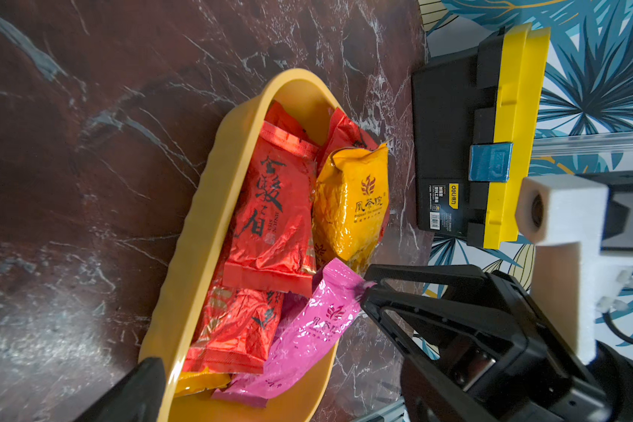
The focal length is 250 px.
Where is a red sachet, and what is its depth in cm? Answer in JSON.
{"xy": [271, 260], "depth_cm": 13.6}
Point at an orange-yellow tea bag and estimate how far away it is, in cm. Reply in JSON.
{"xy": [351, 185], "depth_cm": 15.8}
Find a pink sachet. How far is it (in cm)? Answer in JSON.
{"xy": [316, 319], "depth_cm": 17.1}
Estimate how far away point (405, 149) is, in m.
0.49
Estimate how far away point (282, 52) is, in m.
0.23
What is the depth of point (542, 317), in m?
0.15
